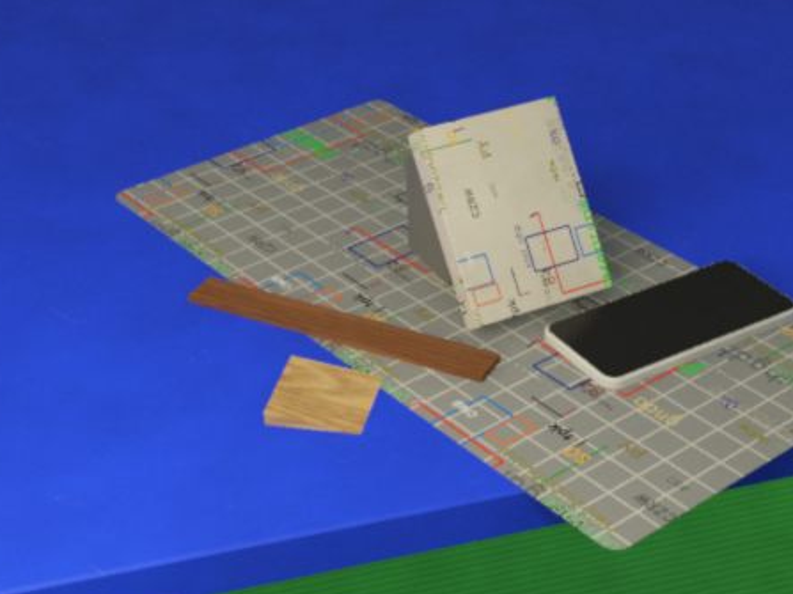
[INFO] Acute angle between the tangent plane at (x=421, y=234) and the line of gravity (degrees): 0°
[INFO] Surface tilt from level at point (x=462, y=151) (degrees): 53°
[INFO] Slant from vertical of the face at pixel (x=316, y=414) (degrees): 81°
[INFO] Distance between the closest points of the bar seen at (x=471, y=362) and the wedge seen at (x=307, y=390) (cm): 1.8 centimetres
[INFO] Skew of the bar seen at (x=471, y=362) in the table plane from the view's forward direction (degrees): 60°
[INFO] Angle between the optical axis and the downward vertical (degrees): 58°
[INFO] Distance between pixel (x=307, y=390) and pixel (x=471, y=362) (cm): 9.4 centimetres
